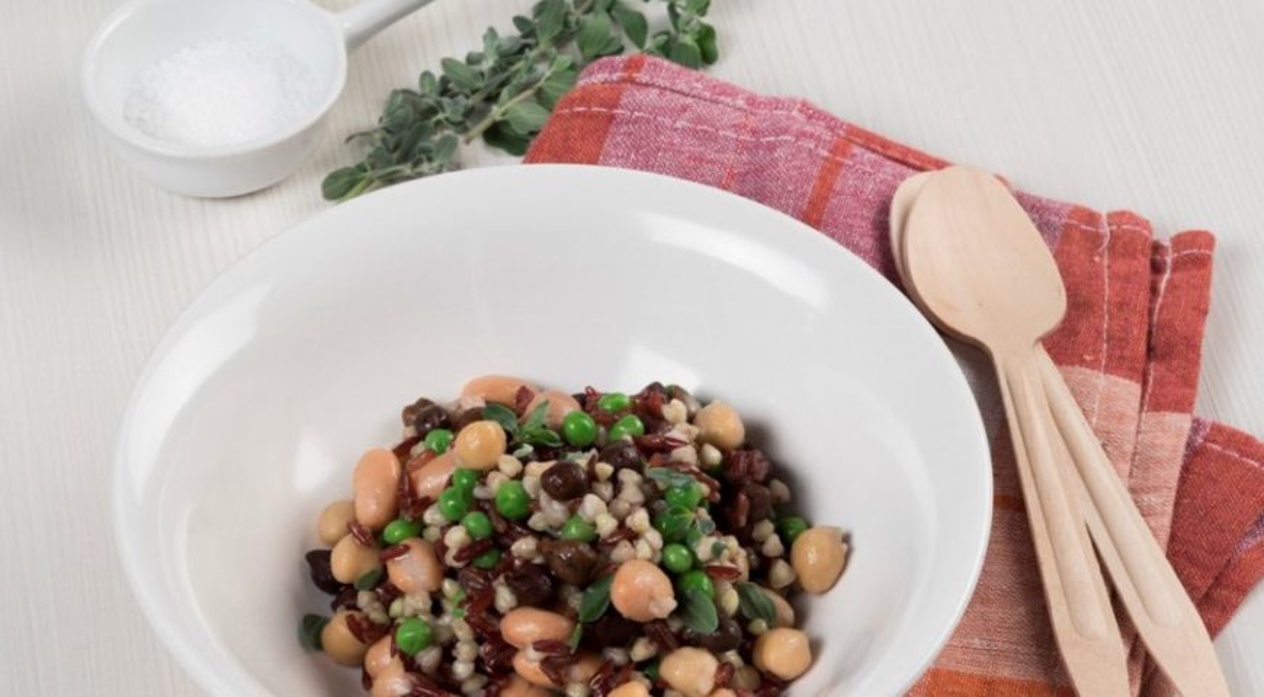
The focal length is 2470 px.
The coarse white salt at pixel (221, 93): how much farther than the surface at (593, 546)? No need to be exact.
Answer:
113 mm
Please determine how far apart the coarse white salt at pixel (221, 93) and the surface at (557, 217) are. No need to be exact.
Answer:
109 mm
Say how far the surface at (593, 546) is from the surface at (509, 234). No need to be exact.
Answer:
77 mm
